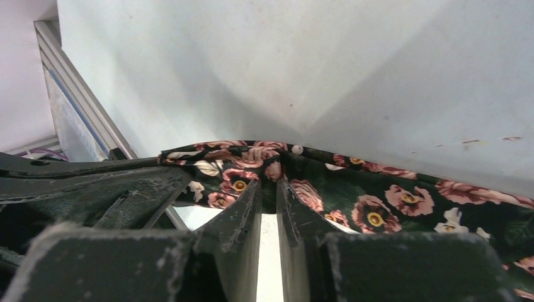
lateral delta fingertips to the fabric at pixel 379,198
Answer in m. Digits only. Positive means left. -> -0.050
